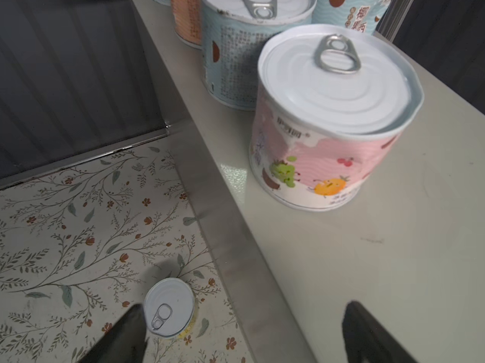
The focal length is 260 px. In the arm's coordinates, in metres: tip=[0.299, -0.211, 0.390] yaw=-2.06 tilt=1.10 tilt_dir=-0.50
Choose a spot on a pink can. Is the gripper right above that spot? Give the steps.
Pink can: at (334, 119)
Where the gripper would land: (233, 361)
Gap right in the picture ≈ 0.038 m
Gap up in the picture ≈ 0.065 m
Picture right, in the arm's axes = (cos(yaw), sin(yaw)) = (cos(-2.06), sin(-2.06)) = (-0.470, -0.883)
Picture up, in the arm's axes = (-sin(yaw), cos(yaw)) = (0.883, -0.470)
Move = gap right × picture right + gap up × picture up = 0.038 × (-0.470, -0.883) + 0.065 × (0.883, -0.470) = (0.040, -0.064) m
New position = tip + move = (0.299, -0.211) + (0.040, -0.064) = (0.339, -0.275) m
Distance to move = √(0.040² + (-0.064)²) = 0.075 m
Lined up (within 0.02 m)? 0.075 ≥ 0.02, so no
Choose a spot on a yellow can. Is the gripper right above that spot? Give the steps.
Yellow can: at (169, 308)
Where the gripper would land: (233, 361)
Gap right in the picture ≈ -0.096 m
Gap up in the picture ≈ 0.059 m
Picture right, in the arm's axes = (cos(yaw), sin(yaw)) = (cos(-2.06), sin(-2.06)) = (-0.470, -0.883)
Picture up, in the arm's axes = (-sin(yaw), cos(yaw)) = (0.883, -0.470)
Move = gap right × picture right + gap up × picture up = -0.096 × (-0.470, -0.883) + 0.059 × (0.883, -0.470) = (0.097, 0.057) m
New position = tip + move = (0.299, -0.211) + (0.097, 0.057) = (0.396, -0.154) m
Distance to move = √(0.097² + 0.057²) = 0.113 m
Lined up (within 0.02 m)? 0.113 ≥ 0.02, so no
